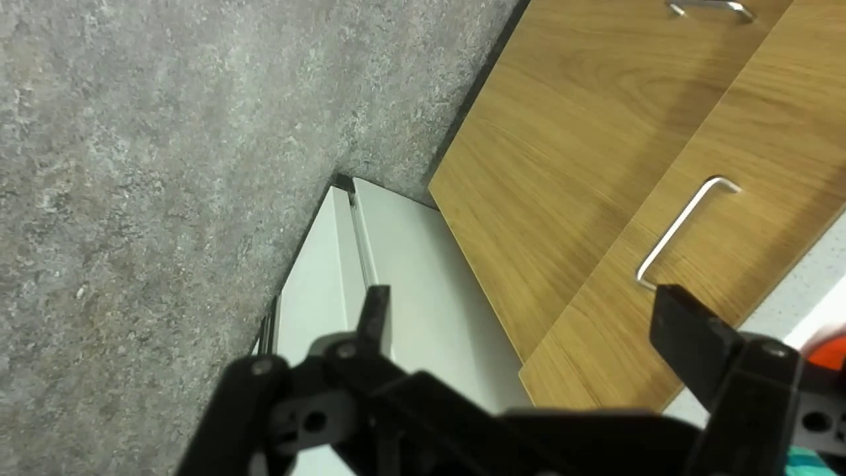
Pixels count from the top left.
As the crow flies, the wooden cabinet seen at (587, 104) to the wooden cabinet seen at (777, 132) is 0.283 metres.
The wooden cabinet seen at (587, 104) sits 0.639 metres from the camera.
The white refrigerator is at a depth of 0.878 metres.
